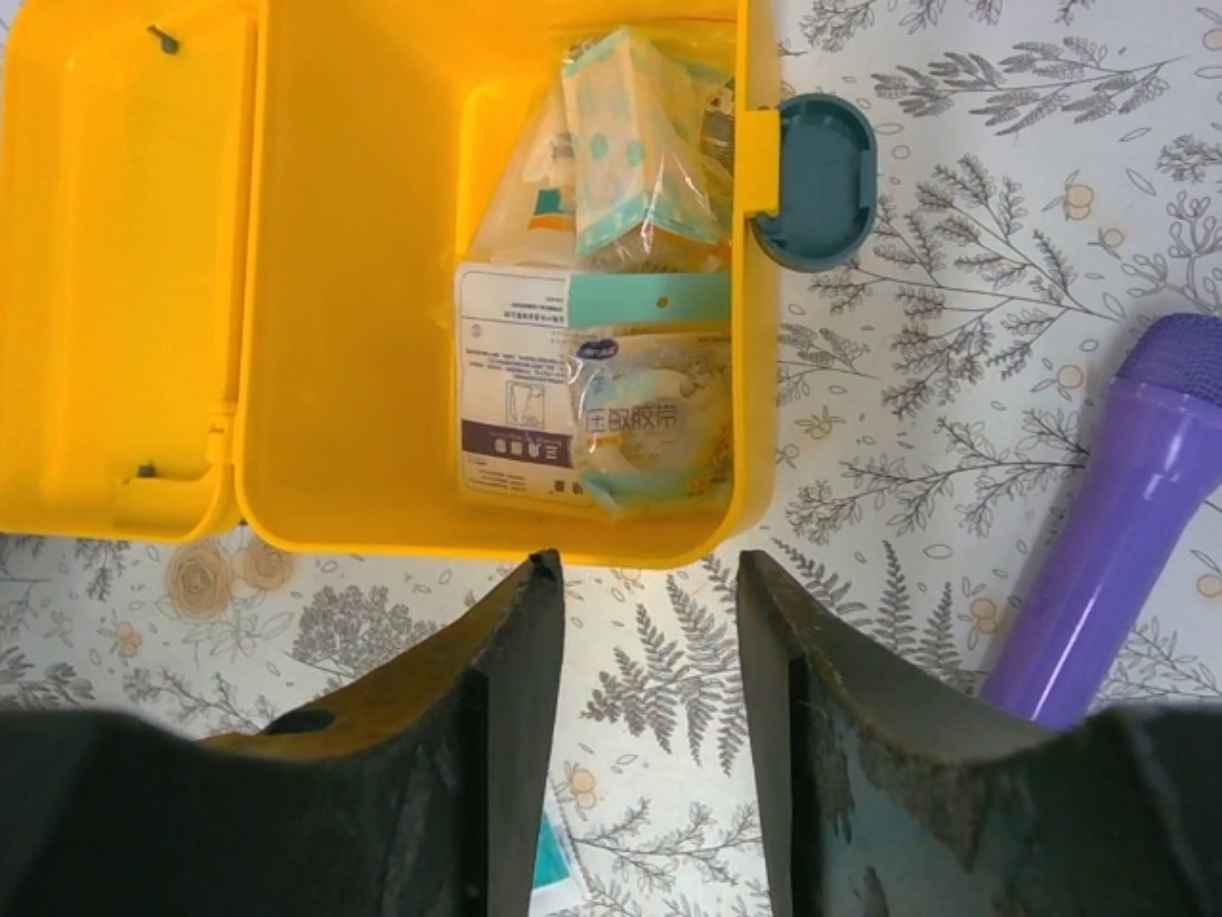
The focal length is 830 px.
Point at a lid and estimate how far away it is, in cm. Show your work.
Location: (810, 237)
Edges: (804, 272), (840, 100)
Apparent span = √((840 − 804)² + (272 − 100)²) = 176 px
Actual span ≈ 5.0 cm
Distance from the camera = focal length × actual span ÷ apparent span = 830 × 5.0 ÷ 176 = 23.6 cm
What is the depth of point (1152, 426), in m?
0.266
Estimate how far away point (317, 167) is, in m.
0.283
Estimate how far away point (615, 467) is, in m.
0.305
